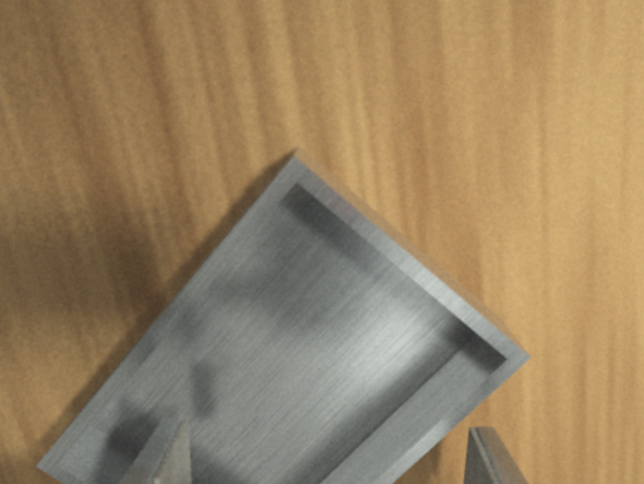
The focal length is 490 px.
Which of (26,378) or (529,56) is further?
(26,378)

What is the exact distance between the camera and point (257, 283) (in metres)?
0.115

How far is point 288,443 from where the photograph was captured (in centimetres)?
12.8

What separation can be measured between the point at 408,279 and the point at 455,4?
0.059 m

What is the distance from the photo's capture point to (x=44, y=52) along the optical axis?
0.103 meters

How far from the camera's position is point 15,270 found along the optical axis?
118 millimetres

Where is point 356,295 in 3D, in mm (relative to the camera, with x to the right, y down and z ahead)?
(8, 13, 116)

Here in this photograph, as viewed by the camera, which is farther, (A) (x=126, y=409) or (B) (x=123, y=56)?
(A) (x=126, y=409)

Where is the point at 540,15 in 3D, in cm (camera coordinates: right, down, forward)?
(4.5, -4.6, 10.1)

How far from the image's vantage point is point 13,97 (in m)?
0.106

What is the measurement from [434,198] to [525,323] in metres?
0.039

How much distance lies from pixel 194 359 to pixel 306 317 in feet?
0.097

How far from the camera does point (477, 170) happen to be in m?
0.110

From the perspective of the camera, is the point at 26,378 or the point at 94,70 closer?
the point at 94,70

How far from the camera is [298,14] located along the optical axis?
0.331 feet

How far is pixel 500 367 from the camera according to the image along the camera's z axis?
0.104m

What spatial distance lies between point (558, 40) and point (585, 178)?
0.030 meters
